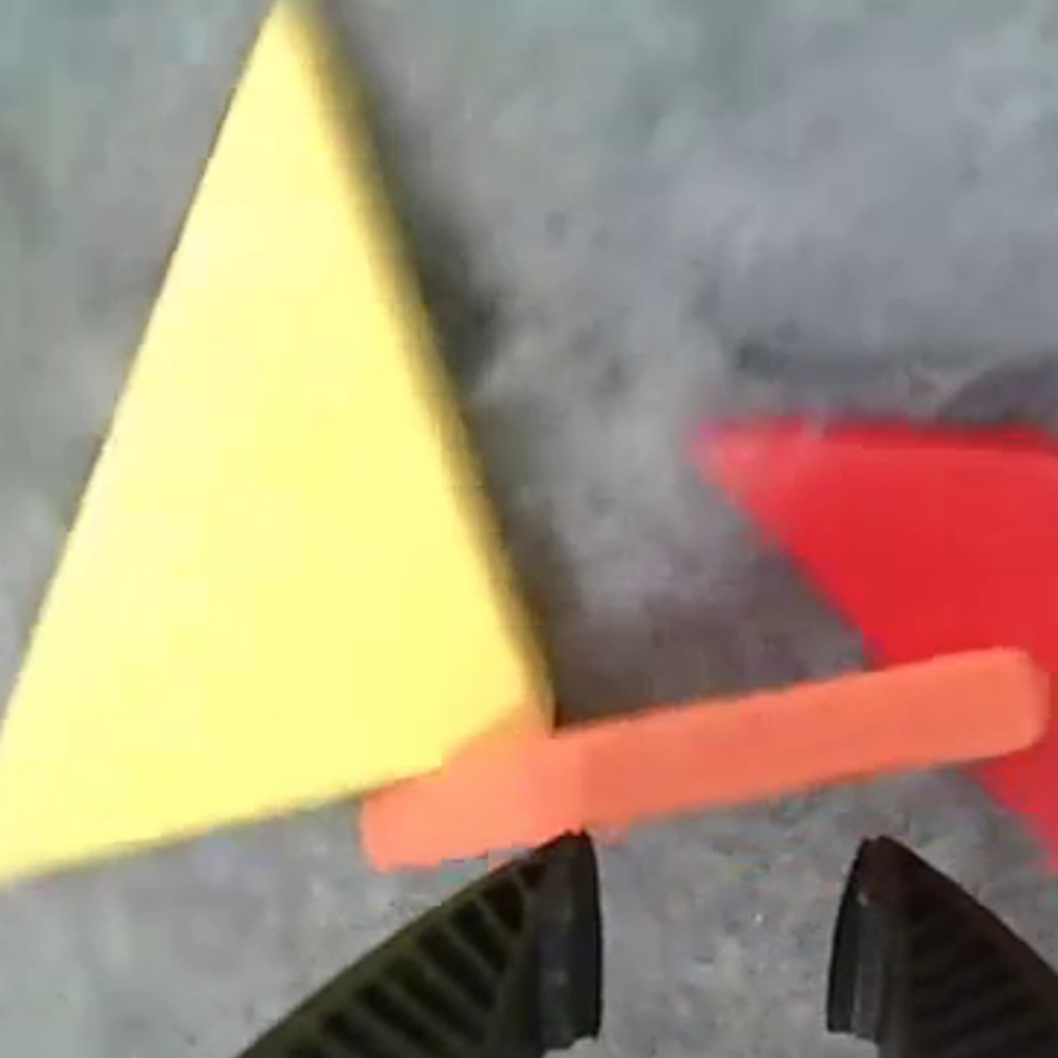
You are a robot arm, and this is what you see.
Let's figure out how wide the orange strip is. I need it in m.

0.011 m

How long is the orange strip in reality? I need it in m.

0.074 m

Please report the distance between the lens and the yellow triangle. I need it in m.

0.128 m

